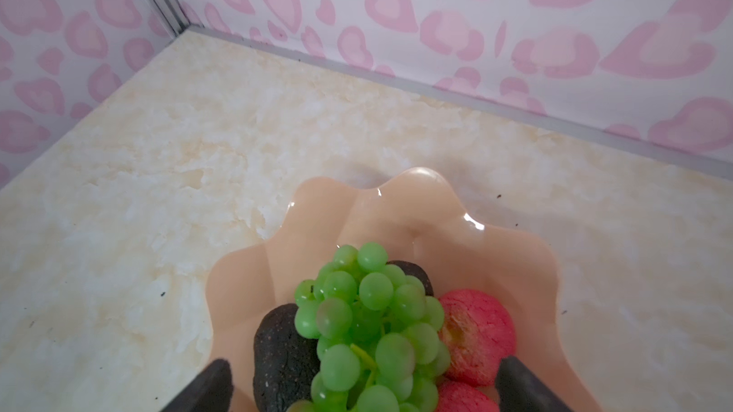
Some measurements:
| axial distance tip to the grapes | 2.5 in |
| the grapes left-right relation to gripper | right |
